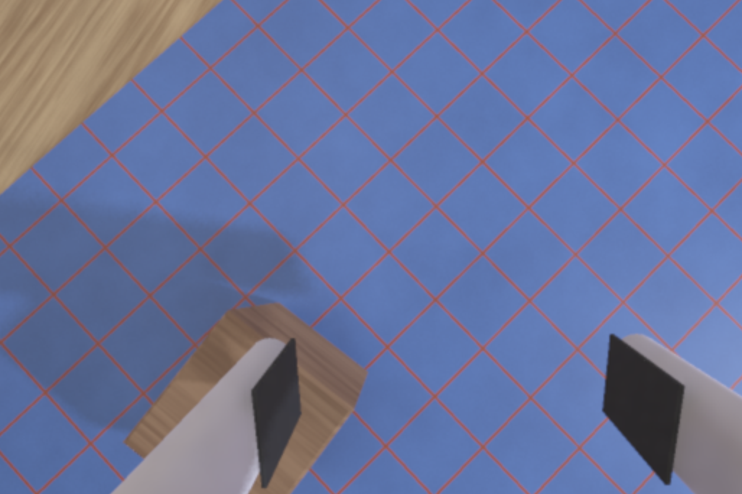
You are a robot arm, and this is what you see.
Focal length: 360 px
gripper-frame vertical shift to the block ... down by 1.4 centimeters
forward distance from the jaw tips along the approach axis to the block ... 1.0 centimeters
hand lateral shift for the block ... left by 3.6 centimeters
